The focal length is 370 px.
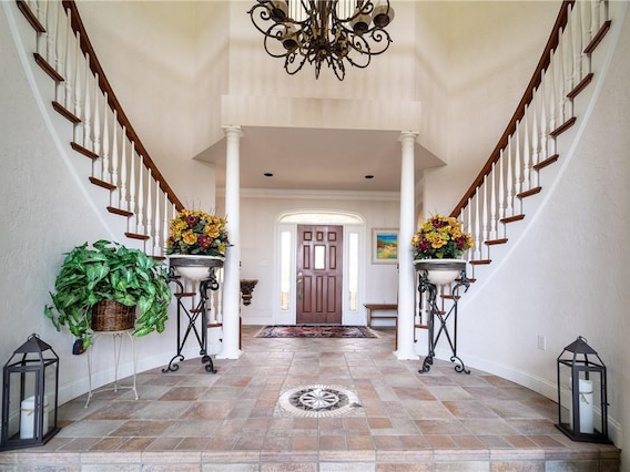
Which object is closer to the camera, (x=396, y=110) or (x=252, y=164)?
(x=396, y=110)

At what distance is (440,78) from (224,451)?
4543 mm

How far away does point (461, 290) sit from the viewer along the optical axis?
12.3 feet

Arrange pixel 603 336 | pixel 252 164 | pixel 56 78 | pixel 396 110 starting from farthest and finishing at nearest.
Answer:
pixel 252 164
pixel 396 110
pixel 56 78
pixel 603 336

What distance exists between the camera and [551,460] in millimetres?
1914

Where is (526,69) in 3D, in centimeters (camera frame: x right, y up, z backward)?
(231, 182, -397)

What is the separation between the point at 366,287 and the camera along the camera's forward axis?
23.1ft

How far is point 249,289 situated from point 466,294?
4091 millimetres

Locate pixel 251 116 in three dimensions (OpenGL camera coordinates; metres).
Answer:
(-0.67, 1.26, -3.98)

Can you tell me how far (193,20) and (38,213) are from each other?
3454 millimetres

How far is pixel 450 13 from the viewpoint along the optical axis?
4694 mm

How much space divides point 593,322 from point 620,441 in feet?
2.10

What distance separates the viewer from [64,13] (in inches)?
110

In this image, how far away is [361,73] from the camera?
159 inches

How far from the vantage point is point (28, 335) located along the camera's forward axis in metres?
2.31

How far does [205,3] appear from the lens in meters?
4.60

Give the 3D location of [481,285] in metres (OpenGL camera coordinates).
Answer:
(1.59, -0.47, -3.46)

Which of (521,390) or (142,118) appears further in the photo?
(142,118)

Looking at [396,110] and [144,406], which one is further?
[396,110]

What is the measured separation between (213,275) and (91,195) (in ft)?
3.98

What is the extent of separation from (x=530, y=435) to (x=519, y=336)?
1078 mm

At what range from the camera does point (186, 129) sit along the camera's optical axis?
471cm

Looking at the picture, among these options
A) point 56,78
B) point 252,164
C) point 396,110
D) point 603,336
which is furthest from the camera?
point 252,164
